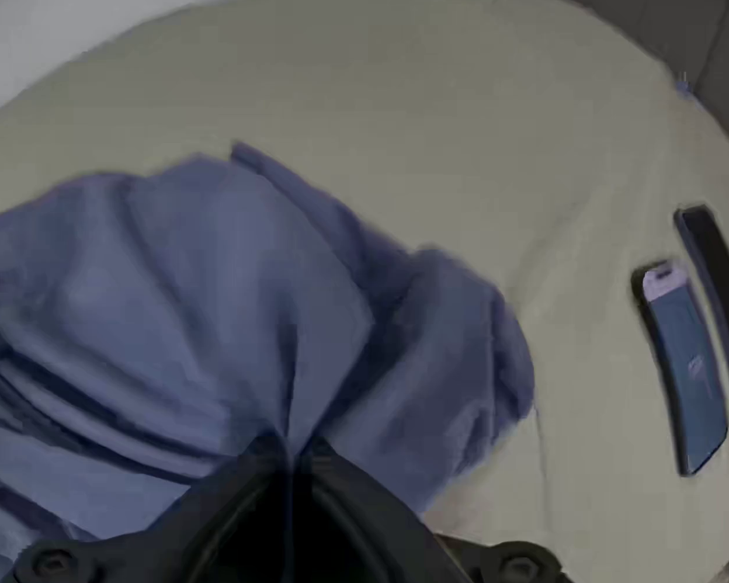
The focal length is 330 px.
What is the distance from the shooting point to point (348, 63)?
298 millimetres

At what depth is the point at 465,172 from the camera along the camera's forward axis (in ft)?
0.741

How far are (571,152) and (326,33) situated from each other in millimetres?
324

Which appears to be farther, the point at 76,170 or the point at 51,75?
the point at 51,75

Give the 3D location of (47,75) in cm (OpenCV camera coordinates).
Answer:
(-89.6, -66.7, 51.5)

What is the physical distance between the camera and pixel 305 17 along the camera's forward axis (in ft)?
1.270

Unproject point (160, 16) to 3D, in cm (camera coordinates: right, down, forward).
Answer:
(-49.0, -74.0, 55.5)

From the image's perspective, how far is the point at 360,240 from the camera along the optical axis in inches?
7.10

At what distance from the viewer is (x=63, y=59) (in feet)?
1.679

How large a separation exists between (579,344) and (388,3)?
1.807 feet

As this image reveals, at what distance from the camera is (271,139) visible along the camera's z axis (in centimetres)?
24.2

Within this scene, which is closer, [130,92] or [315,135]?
[315,135]

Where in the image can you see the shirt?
[158, 323]

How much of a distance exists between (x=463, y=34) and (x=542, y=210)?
29.8 centimetres

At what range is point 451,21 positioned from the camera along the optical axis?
36.3cm

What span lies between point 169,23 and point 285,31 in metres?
0.422

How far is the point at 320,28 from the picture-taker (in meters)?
0.355

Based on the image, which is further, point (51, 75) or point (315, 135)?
point (51, 75)
